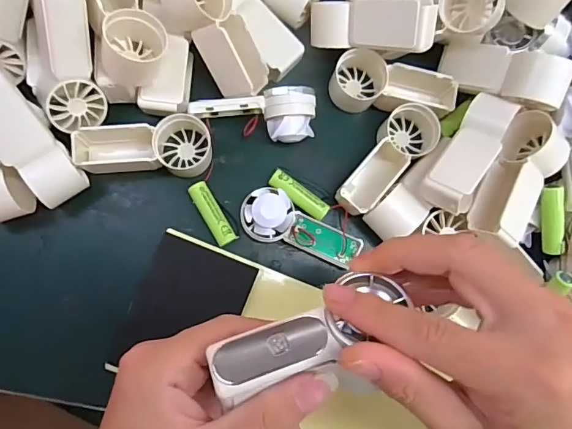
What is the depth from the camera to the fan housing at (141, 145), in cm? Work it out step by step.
Edge pixels: (71, 145), (211, 145)
Physical size across the view ≈ 10.3 cm
Apparent size = 211 - 71 = 140 px
Focal length ≈ 450 px
Distance = focal length × physical size / apparent size = 450 × 10.3 / 140 = 33.1 cm
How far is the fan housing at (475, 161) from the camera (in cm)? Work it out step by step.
Edge pixels: (498, 97), (438, 207)
Physical size across the view ≈ 8.8 cm
Apparent size = √((498 - 438)² + (207 - 97)²) = 125 px
Distance = focal length × physical size / apparent size = 450 × 8.8 / 125 = 31.7 cm
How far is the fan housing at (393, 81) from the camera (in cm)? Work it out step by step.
Edge pixels: (328, 84), (458, 85)
Physical size across the view ≈ 10.1 cm
Apparent size = √((458 - 328)² + (85 - 84)²) = 130 px
Distance = focal length × physical size / apparent size = 450 × 10.1 / 130 = 35.0 cm
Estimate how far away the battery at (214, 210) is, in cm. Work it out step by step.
Edge pixels: (194, 183), (229, 243)
Physical size across the view ≈ 5.2 cm
Apparent size = √((229 - 194)² + (243 - 183)²) = 69 px
Distance = focal length × physical size / apparent size = 450 × 5.2 / 69 = 33.9 cm
